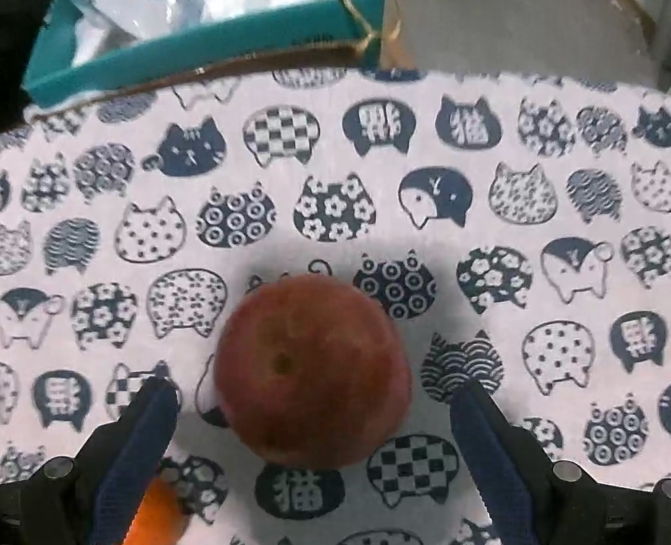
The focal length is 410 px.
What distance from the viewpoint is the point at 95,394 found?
0.176m

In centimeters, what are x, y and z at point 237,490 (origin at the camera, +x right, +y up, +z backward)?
(-4.3, -9.8, -16.4)

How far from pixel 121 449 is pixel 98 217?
0.172 metres

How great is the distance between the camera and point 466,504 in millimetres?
158

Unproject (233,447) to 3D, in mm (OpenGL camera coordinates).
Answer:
(-45, -79, -172)

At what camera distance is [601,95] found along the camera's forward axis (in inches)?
8.53

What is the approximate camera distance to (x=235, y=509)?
6.31 inches

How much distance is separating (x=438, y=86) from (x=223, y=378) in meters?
0.188

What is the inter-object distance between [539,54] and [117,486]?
3.508 feet

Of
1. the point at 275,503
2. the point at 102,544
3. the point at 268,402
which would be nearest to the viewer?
the point at 102,544

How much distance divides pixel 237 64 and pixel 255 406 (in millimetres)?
313

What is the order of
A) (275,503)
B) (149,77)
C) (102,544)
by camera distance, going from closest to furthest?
(102,544) < (275,503) < (149,77)

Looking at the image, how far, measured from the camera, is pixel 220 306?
19.5 cm

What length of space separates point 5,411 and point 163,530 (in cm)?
12.0

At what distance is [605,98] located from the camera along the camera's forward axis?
216mm

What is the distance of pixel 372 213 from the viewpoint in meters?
0.209

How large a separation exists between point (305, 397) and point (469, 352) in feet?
0.311

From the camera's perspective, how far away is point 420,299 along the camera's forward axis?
0.643 feet

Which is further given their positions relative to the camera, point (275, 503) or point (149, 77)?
point (149, 77)

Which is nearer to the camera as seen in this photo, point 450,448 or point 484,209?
point 450,448

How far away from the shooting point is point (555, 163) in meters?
0.212

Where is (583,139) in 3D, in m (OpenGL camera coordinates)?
(0.154, 0.082, -0.213)

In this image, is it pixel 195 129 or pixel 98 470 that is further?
pixel 195 129
